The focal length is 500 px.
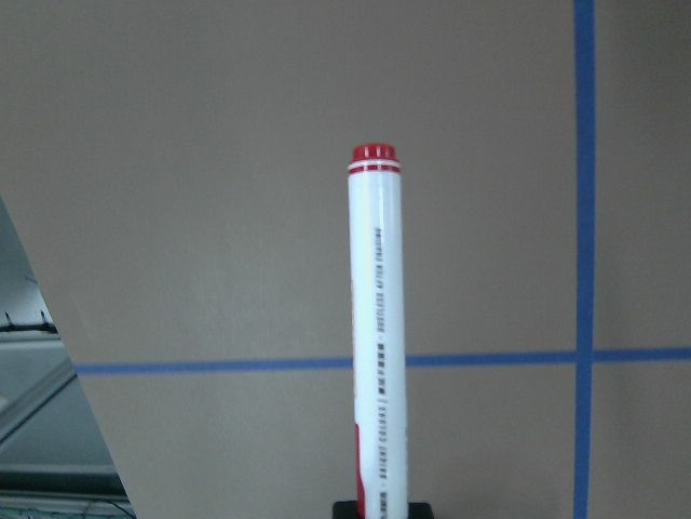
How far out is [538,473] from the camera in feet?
1.272

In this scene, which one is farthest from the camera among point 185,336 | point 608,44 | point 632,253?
point 185,336

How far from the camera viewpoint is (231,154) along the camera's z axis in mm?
326

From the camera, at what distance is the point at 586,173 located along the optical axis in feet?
0.958

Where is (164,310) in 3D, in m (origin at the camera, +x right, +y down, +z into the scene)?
(-0.140, 0.038, 0.387)

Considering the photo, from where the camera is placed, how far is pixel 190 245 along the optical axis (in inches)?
14.14

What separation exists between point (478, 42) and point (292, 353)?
0.246 m

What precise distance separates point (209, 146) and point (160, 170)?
0.041m

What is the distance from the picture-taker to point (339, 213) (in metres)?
0.330

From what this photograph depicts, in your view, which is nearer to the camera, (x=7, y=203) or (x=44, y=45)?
(x=44, y=45)

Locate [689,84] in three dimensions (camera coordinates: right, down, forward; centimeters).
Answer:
(18.3, -9.4, 26.5)

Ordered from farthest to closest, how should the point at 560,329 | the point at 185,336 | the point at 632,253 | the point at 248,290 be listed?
the point at 185,336 > the point at 248,290 > the point at 560,329 > the point at 632,253

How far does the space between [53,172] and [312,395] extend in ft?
0.821

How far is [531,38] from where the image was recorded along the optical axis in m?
0.269

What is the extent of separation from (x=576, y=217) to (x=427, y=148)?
0.100m

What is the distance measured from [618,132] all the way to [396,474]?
24.4 centimetres

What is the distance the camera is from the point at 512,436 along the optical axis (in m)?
0.377

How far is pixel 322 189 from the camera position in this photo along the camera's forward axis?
32.4cm

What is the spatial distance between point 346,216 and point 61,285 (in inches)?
9.37

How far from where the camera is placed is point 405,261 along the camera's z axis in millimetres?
336

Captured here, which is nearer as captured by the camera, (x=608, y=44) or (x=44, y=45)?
(x=608, y=44)

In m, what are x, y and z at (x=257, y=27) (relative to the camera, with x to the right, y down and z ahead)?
(-0.051, -0.136, 0.292)

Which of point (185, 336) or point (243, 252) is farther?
point (185, 336)
